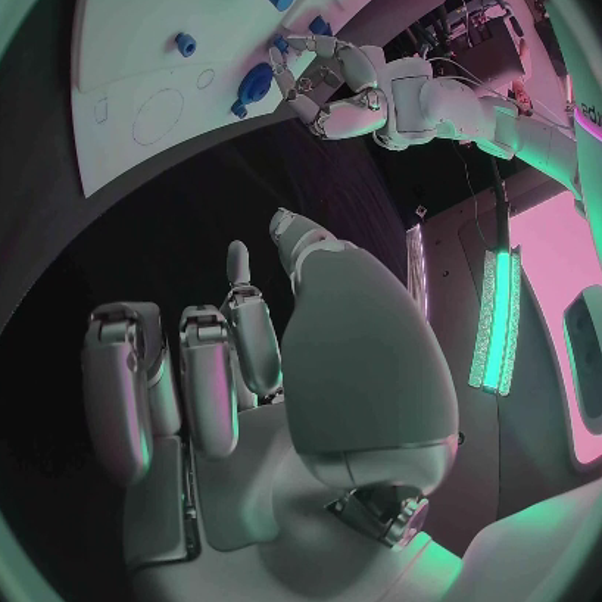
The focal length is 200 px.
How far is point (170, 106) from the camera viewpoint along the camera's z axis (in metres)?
0.139

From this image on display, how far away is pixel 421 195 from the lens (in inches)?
105.18

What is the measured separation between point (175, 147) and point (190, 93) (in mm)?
104

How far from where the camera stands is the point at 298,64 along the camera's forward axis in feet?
0.821

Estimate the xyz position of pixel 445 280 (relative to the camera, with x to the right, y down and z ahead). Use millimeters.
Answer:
(1820, -182, 2117)

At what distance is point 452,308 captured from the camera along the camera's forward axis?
188.1 cm

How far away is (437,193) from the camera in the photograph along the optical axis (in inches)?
101.19

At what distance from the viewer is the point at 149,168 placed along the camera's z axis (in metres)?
0.196

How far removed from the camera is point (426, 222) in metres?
2.875

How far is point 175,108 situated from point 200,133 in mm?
83

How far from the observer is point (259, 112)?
0.326m

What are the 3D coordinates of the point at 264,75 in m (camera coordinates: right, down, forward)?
(-0.048, -0.252, 0.202)

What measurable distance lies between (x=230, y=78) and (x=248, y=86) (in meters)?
0.033

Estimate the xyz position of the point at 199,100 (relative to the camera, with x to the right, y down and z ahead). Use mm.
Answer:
(-121, -193, 169)

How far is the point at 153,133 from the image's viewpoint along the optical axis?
15.0 centimetres

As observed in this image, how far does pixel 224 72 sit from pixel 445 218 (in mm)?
3501
